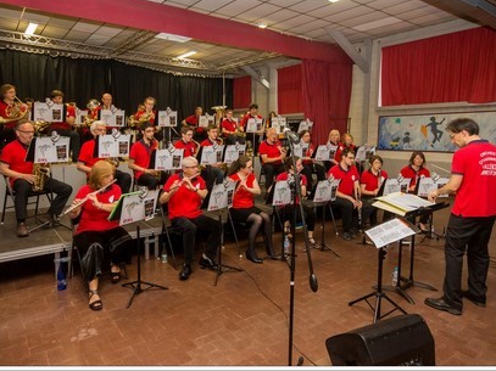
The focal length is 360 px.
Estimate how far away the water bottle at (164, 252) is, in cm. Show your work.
Opposite edges: (164, 243), (163, 262)
Physical size ≈ 26.1 cm
Apparent size = √((164 − 163)² + (262 − 243)²) = 19 px
Distance from the camera = focal length × physical size ÷ apparent size = 360 × 26.1 ÷ 19 = 494.5 cm
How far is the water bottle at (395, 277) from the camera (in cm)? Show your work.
Opposite edges: (395, 266), (394, 286)
Physical size ≈ 21.4 cm
Apparent size = √((395 − 394)² + (286 − 266)²) = 20 px
Distance from the camera = focal length × physical size ÷ apparent size = 360 × 21.4 ÷ 20 = 385.2 cm
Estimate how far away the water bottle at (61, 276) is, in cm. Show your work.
Opposite edges: (61, 262), (61, 290)
Physical size ≈ 31.1 cm
Apparent size = 290 − 262 = 28 px
Distance from the camera = focal length × physical size ÷ apparent size = 360 × 31.1 ÷ 28 = 399.9 cm
